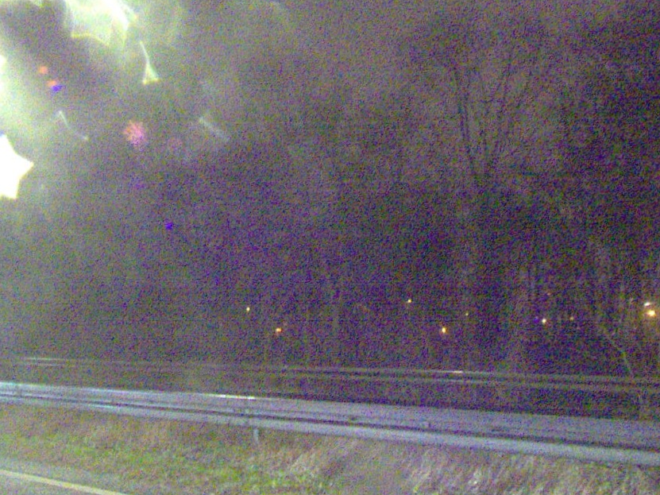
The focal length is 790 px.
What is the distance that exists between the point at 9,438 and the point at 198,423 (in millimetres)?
3032

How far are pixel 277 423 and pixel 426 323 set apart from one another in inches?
604

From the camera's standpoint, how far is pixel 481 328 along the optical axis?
21.4 metres

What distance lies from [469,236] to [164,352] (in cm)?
1761

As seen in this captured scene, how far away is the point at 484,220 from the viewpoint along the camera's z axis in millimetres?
43471

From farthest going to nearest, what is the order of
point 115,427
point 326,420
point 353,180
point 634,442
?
1. point 353,180
2. point 115,427
3. point 326,420
4. point 634,442

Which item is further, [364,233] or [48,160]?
[48,160]

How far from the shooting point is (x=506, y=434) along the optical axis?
6.15 meters

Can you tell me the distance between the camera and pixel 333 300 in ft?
85.1

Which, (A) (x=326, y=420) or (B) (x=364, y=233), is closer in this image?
(A) (x=326, y=420)

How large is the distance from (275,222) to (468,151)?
20083 millimetres

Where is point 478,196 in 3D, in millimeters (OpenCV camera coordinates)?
(7410, -2433, 41593)

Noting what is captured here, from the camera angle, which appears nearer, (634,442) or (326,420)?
(634,442)

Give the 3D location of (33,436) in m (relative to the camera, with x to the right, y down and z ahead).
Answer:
(-3.66, 2.27, 9.35)

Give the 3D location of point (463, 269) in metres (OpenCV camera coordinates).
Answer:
(6.67, 1.13, 41.24)

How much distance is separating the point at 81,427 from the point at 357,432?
4.05 metres

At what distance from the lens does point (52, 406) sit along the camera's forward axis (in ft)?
30.8

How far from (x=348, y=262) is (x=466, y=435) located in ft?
61.7

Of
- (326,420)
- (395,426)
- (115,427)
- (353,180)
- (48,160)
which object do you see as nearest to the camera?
(395,426)

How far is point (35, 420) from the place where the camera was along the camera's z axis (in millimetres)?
9660

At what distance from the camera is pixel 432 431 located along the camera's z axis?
6525 millimetres

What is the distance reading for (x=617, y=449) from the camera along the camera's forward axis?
5.73 m

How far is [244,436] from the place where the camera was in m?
8.47
